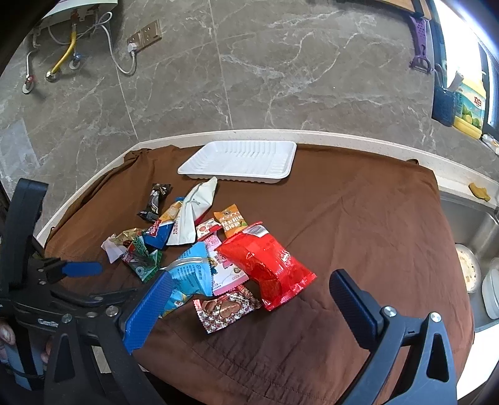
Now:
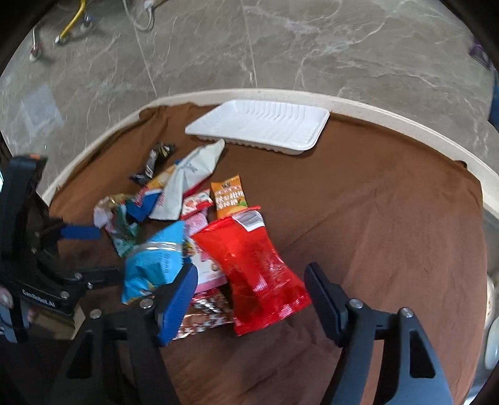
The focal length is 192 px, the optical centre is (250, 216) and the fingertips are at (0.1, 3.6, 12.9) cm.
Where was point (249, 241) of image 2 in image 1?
[262, 243]
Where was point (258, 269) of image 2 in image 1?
[275, 259]
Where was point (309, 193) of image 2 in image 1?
[291, 210]
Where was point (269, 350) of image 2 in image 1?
[293, 321]
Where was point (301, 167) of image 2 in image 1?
[281, 191]
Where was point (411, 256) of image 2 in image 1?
[378, 238]
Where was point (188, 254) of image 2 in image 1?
[211, 265]
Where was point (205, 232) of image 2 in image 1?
[226, 245]
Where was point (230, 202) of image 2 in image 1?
[234, 224]
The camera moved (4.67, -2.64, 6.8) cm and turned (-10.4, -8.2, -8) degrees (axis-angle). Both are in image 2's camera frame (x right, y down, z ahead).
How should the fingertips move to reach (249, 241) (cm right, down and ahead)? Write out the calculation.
Same point in image 1: (262, 243)
Lens distortion: small
With the camera's turn undone = (262, 243) rotated by (10.4, 8.2, 8) degrees = (288, 212)
Shift in x = 288 - 249 = 39 px
Pixels from centre = 288 - 250 = 38 px
Depth = (focal length * move right - pixels from centre * move ahead) / shift = (192 * 4.67 - 38 * 6.8) / 39 = (896.64 - 258.4) / 39 = 638.24 / 39 = 16.4 cm
Right of the camera = (x - centre x) * depth / focal length = (249 - 250) * 16.4 / 192 = -0.1 cm
Down from the camera = (y - centre y) * depth / focal length = (241 - 216) * 16.4 / 192 = 2.1 cm
From the fingertips = (right, down, depth) - fingertips = (-0.1, 2.1, 16.4) - (0.1, 3.6, 12.9) = (-0.2, -1.5, 3.5) cm
Would closing now pinch that exact spot? no
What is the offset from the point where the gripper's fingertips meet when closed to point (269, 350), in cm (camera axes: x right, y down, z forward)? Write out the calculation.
Same point in image 1: (293, 321)
Lens distortion: too large to triangulate
Depth ≈ 14.2 cm
Right of the camera ≈ 1.8 cm
Down from the camera ≈ 12.2 cm
From the fingertips = (right, down, depth) - fingertips = (1.8, 12.2, 14.2) - (0.1, 3.6, 12.9) = (1.7, 8.6, 1.3) cm
Would closing now pinch that exact spot? no
